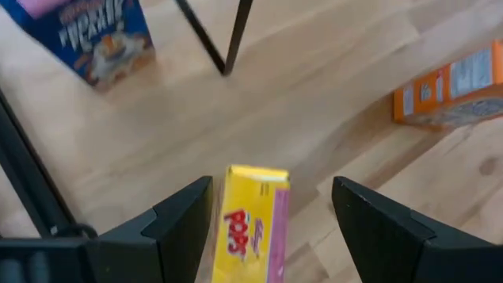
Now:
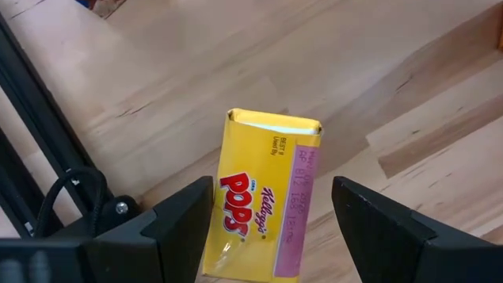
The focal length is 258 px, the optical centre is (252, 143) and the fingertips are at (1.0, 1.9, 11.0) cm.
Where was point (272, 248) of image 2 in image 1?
[263, 264]
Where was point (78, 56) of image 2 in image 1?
[73, 126]
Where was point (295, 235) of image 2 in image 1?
[279, 253]
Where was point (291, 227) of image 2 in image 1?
[276, 247]
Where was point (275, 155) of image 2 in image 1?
[262, 195]
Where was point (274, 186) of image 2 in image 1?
[262, 217]
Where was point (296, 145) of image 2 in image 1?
[275, 188]
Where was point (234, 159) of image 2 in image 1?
[234, 199]
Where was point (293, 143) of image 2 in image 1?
[273, 186]
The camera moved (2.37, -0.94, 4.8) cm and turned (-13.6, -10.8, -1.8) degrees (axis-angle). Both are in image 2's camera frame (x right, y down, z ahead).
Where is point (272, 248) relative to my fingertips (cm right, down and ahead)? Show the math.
Match in image 1: (263, 264)
Lens distortion: small
Corrected for the turn = (263, 264) rotated by (13.6, 10.8, 1.8) degrees = (307, 198)
Parallax in y = 198 − 248 = -50 px
Pixels from centre = 198 − 143 = 55 px
Depth = (focal length × move down − pixels from centre × move ahead) ÷ parallax = (258 × (-0.94) − 55 × 4.8) ÷ (-50) = (-242.52 − 264) ÷ (-50) = -506.52 ÷ (-50) = 10.1 cm
Right of the camera = (x − centre x) × depth ÷ focal length = (272 − 252) × 10.1 ÷ 258 = 0.8 cm
Down from the camera = (y − centre y) × depth ÷ focal length = (248 − 143) × 10.1 ÷ 258 = 4.1 cm
From the fingertips = (right, down, depth) − fingertips = (0.8, 4.1, 10.1) − (1.0, 1.9, 11.0) = (-0.2, 2.2, -0.9) cm
Between the fingers? maybe
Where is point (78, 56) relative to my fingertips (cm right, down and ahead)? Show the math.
Match in image 1: (73, 126)
Lens distortion: small
Corrected for the turn = (73, 126) rotated by (13.6, 10.8, 1.8) degrees = (133, 63)
Parallax in x = 133 − 78 = 55 px
Pixels from centre = 133 − 252 = -119 px
Depth = (focal length × move right − pixels from centre × move ahead) ÷ parallax = (258 × 2.37 − (-119) × 4.8) ÷ 55 = (611.46 − (-571.2)) ÷ 55 = 1182.66 ÷ 55 = 21.5 cm
Right of the camera ≈ -14.7 cm
Down from the camera ≈ -7.4 cm
From the fingertips = (right, down, depth) − fingertips = (-14.7, -7.4, 21.5) − (1.0, 1.9, 11.0) = (-15.7, -9.3, 10.5) cm
Between the fingers? no
